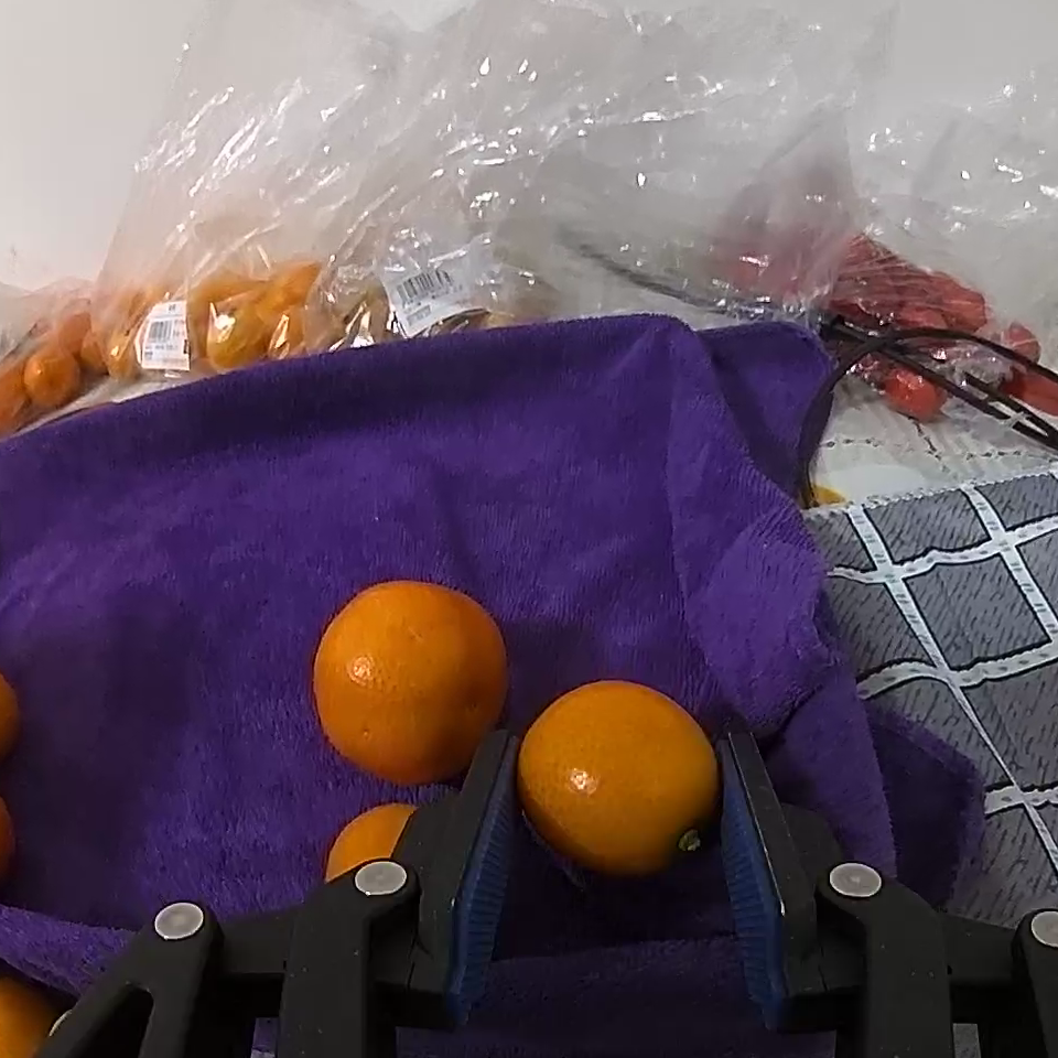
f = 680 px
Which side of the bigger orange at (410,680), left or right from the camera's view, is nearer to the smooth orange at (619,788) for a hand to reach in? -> Right
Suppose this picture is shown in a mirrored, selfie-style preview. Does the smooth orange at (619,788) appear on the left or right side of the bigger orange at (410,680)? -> Left
